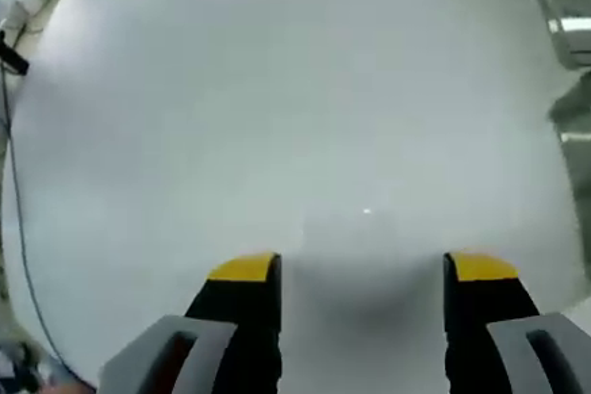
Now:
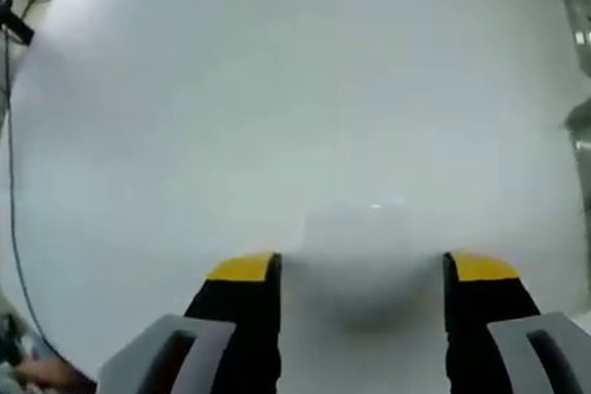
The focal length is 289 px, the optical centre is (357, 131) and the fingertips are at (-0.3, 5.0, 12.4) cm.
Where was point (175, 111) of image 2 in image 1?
[171, 131]
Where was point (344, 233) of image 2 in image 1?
[340, 237]
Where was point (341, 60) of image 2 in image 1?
[328, 72]
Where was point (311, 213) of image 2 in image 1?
[307, 220]
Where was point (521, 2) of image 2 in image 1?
[501, 0]
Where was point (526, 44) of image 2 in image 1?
[505, 42]
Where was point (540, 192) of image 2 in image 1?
[528, 186]
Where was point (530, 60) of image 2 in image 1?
[510, 58]
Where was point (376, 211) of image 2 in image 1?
[369, 216]
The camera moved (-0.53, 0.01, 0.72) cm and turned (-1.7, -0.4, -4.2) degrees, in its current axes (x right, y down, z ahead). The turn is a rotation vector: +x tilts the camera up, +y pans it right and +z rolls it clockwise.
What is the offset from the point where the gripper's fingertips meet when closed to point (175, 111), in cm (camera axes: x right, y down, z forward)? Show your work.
Same point in image 1: (171, 131)
Lens distortion: too large to triangulate
Depth by eye ≈ 15.0 cm
Right of the camera ≈ -11.1 cm
Down from the camera ≈ -1.2 cm
Offset = (right, down, depth) − fingertips = (-11.1, -1.2, 15.0) − (-0.3, 5.0, 12.4) = (-10.8, -6.2, 2.6) cm
Is that point where the fingertips would close? no
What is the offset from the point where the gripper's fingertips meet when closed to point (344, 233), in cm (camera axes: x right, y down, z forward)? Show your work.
Same point in image 1: (340, 237)
Lens distortion: small
Without the rotation = (340, 237) rotated by (1.7, 0.4, 4.2) degrees = (335, 226)
Shift in x = 335 − 344 = -9 px, too small to triangulate
Depth by eye ≈ 12.7 cm
Right of the camera ≈ -0.6 cm
Down from the camera ≈ 4.7 cm
Offset = (right, down, depth) − fingertips = (-0.6, 4.7, 12.7) − (-0.3, 5.0, 12.4) = (-0.3, -0.3, 0.3) cm
Is that point where the fingertips would close? yes
